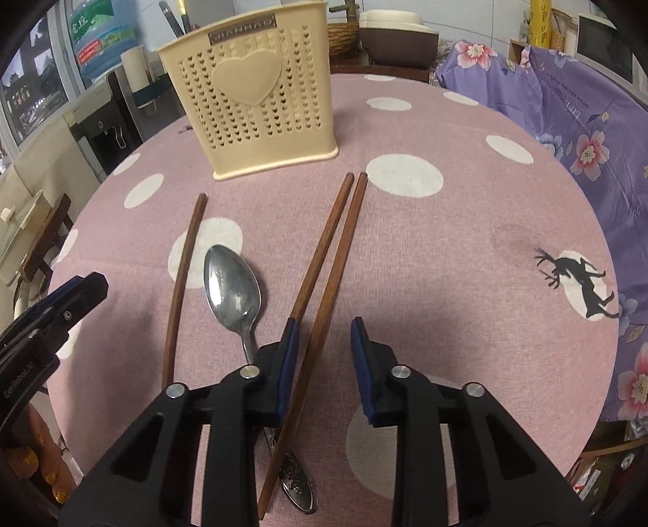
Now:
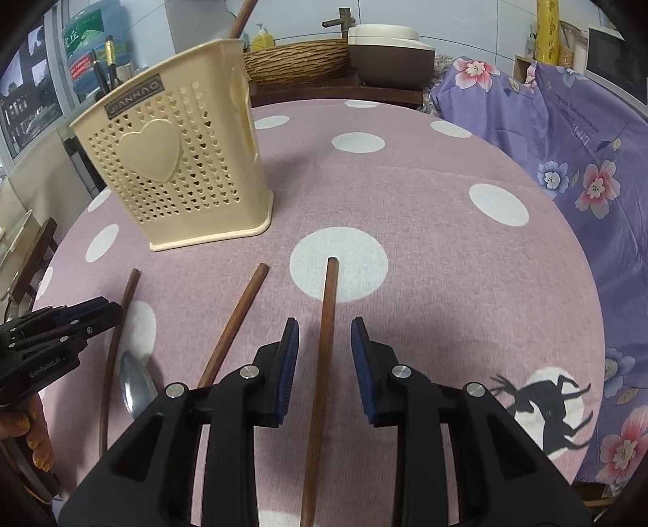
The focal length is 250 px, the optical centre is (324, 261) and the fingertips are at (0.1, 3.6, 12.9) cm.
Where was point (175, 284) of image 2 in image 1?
[256, 198]
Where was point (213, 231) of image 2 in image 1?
[289, 156]
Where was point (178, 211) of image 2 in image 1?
[259, 135]
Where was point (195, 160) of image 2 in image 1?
[289, 87]
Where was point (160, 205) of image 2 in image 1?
[241, 130]
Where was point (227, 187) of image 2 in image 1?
[312, 114]
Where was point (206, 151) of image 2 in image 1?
[302, 81]
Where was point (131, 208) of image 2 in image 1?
[207, 134]
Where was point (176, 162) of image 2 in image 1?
[271, 87]
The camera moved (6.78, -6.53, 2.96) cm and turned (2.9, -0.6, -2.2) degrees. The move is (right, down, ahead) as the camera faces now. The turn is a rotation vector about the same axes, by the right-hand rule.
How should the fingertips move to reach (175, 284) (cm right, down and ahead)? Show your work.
In image 1: (256, 198)
Lens distortion: too large to triangulate
Estimated depth ≈ 18.0 cm
Right of the camera ≈ -12.4 cm
Down from the camera ≈ 1.9 cm
From the fingertips = (right, down, depth) - fingertips = (-12.4, 1.9, 18.0) - (0.1, 3.6, 12.9) = (-12.5, -1.7, 5.1) cm
Between the fingers? no
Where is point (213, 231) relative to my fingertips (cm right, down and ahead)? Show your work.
In image 1: (289, 156)
Lens distortion: too large to triangulate
Estimated depth ≈ 20.0 cm
Right of the camera ≈ -9.6 cm
Down from the camera ≈ -2.6 cm
From the fingertips = (right, down, depth) - fingertips = (-9.6, -2.6, 20.0) - (0.1, 3.6, 12.9) = (-9.7, -6.2, 7.1) cm
Between the fingers? no
